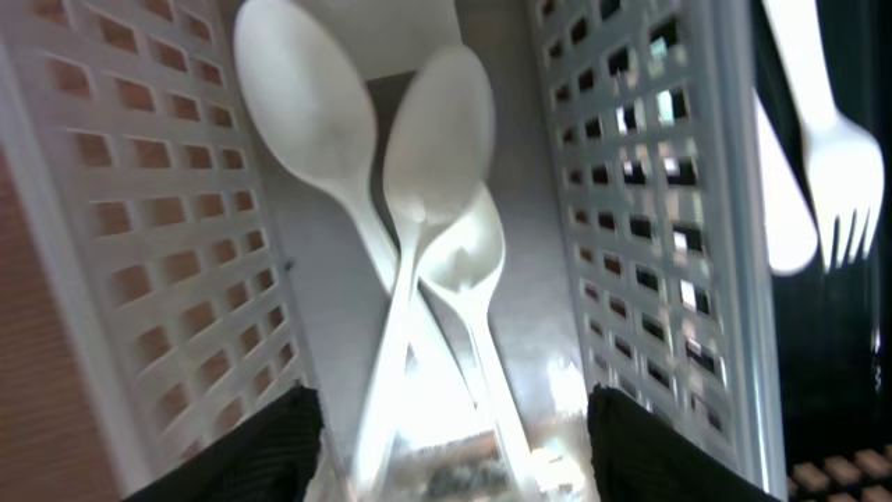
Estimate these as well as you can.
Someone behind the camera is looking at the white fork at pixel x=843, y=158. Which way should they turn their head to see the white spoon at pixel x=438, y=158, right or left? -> Left
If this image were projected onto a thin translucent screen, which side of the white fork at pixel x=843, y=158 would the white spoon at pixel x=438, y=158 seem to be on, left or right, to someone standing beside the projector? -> Left
